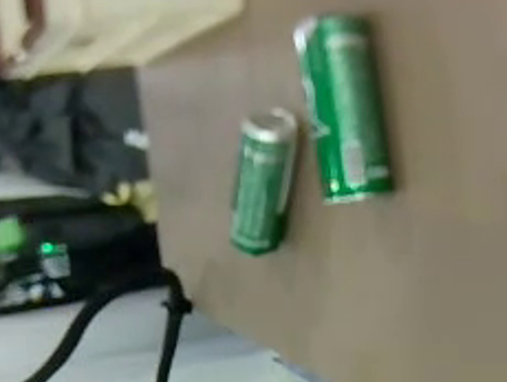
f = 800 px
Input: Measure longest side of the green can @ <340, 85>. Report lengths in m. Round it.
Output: 0.13
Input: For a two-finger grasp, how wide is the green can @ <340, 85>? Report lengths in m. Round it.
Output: 0.05
